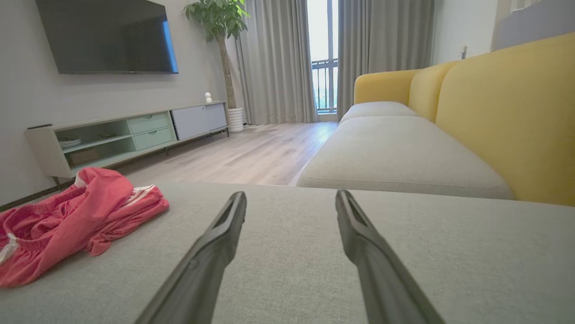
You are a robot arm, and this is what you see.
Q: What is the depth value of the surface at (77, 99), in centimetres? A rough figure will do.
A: 180
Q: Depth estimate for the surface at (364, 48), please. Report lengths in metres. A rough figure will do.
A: 3.18
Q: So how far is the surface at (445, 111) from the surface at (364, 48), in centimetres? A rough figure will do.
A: 254
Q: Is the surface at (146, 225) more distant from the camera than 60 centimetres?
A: No
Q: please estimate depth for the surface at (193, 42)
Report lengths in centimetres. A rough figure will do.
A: 292
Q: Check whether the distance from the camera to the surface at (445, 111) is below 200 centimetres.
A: Yes
